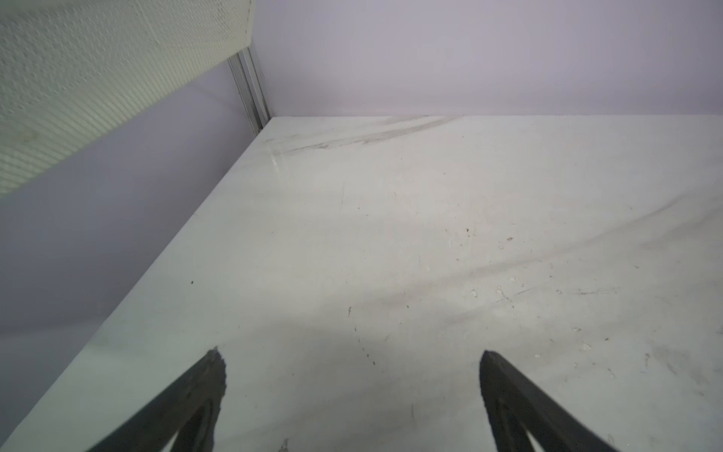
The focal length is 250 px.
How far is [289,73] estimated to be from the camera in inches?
16.81

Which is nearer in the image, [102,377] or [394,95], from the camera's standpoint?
[102,377]

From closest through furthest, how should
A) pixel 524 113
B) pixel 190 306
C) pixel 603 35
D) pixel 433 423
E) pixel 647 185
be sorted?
pixel 433 423
pixel 190 306
pixel 647 185
pixel 603 35
pixel 524 113

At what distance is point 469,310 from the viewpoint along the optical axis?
0.19 metres

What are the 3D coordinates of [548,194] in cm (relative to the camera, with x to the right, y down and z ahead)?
(19.6, -2.6, 25.7)

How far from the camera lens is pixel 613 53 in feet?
1.06

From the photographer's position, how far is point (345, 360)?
6.85 inches

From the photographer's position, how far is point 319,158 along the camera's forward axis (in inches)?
13.63

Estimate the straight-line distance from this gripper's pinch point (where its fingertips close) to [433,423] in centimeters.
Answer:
9.1

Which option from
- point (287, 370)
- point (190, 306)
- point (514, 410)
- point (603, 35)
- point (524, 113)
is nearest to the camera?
point (514, 410)

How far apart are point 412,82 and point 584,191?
0.27 meters

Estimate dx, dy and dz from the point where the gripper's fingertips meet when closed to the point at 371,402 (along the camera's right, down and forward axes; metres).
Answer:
(0.011, 0.053, 0.063)

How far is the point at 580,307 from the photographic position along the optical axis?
0.18 metres

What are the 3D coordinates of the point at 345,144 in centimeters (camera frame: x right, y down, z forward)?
(-1.4, -10.4, 36.3)

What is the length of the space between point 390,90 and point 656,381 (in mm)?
406

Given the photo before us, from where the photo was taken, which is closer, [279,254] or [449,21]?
[279,254]

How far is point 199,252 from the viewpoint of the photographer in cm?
25.5

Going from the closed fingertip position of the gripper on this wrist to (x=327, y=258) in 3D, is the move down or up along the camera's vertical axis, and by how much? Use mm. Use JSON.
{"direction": "up", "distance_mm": 20}

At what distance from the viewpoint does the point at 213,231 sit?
273mm

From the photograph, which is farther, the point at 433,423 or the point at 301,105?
the point at 301,105

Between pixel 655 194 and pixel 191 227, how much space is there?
47.0cm

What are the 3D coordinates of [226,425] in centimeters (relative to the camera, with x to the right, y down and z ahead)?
(-7.9, 11.7, 15.7)

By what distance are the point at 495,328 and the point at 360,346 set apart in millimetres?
95

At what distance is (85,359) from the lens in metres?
0.19

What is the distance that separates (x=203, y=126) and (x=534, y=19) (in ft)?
1.47

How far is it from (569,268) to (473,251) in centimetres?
7.1

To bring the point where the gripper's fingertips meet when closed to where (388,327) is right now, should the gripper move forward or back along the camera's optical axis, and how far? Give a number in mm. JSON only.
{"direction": "forward", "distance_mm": 92}
